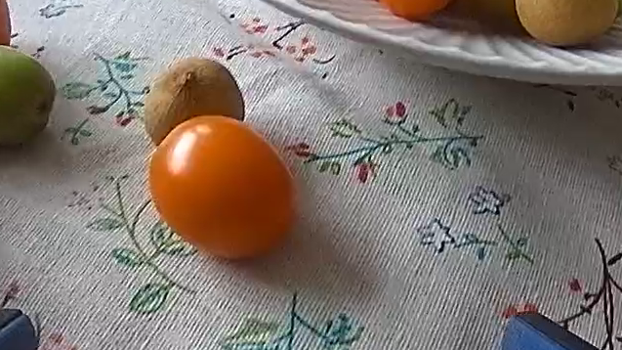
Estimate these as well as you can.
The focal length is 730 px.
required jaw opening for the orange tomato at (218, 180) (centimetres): 3
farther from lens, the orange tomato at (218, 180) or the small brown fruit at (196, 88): small brown fruit
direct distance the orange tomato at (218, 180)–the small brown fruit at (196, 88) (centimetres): 3
